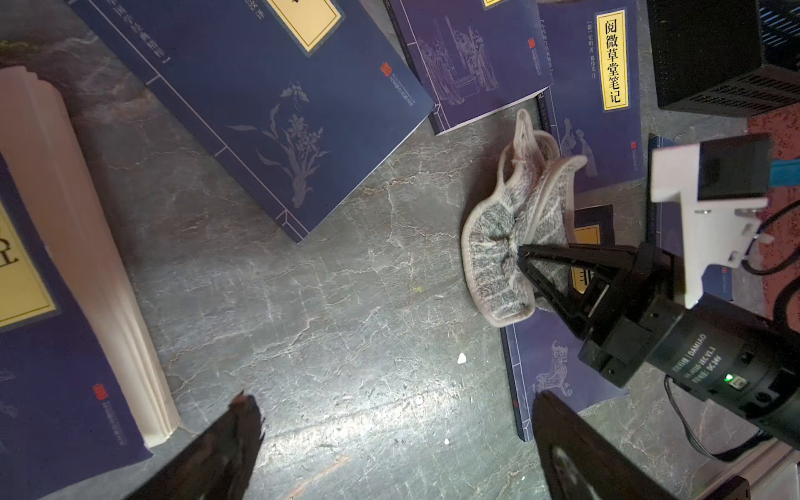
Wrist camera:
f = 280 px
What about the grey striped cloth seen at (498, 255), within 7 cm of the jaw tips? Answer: No.
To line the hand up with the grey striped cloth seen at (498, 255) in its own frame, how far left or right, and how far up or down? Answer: To line the gripper up with the grey striped cloth seen at (498, 255) in its own frame, it should move 8.8 cm to the right and 2.6 cm down.
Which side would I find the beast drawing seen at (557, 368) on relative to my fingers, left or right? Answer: To center on the beast drawing seen at (557, 368), the arm must translate right.
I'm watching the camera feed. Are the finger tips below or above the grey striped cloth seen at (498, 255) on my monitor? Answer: The finger tips appear below the grey striped cloth seen at (498, 255) in the photo.
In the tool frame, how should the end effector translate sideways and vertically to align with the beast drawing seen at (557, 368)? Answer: The sideways and vertical offset from the gripper's axis to the beast drawing seen at (557, 368) is 15.5 cm to the right and 13.2 cm down.
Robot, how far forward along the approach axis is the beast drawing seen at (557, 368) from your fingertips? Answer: The approach depth from the fingertips to the beast drawing seen at (557, 368) is about 13.1 cm.
